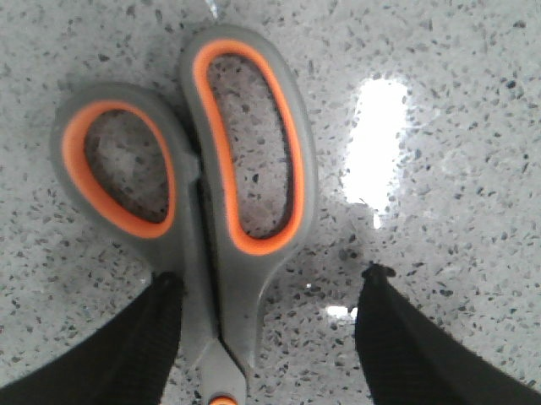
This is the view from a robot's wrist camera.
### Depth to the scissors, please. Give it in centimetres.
12.8

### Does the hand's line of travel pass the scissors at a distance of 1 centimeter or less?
no

